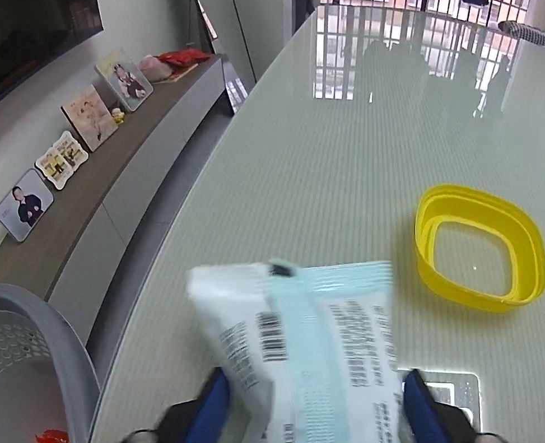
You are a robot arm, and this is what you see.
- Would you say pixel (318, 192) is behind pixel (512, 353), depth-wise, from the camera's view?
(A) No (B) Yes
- B
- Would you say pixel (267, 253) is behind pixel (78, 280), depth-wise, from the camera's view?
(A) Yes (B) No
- B
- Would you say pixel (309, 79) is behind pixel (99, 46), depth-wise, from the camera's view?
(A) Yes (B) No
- B
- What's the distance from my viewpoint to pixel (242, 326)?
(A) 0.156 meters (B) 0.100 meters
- B
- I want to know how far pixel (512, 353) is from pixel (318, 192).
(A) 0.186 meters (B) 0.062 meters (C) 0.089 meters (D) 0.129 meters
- D
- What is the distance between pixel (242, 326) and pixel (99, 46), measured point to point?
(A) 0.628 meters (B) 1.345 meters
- B
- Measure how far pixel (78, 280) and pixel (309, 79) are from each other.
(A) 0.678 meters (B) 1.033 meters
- A
